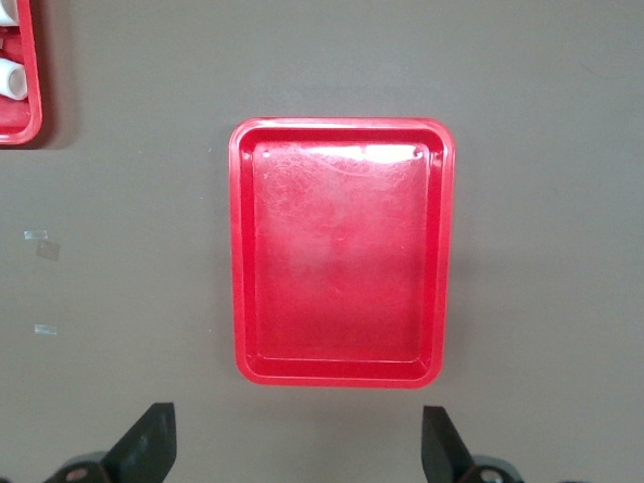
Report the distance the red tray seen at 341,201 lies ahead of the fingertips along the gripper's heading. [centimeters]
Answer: 37.7
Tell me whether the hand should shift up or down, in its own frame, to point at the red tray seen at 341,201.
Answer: up
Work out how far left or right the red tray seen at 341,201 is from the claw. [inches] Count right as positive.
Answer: 1.1
